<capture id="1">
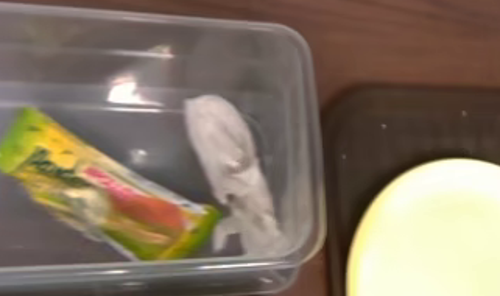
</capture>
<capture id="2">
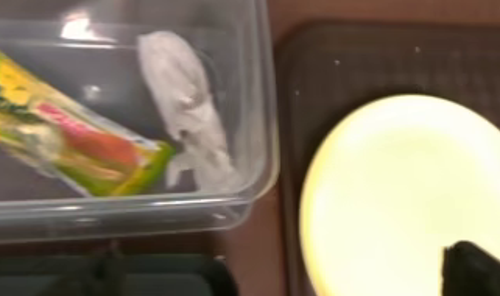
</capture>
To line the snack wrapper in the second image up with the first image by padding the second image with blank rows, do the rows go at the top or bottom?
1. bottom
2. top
2
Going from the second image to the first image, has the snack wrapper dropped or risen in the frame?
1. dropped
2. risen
1
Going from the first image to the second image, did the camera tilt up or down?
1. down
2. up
1
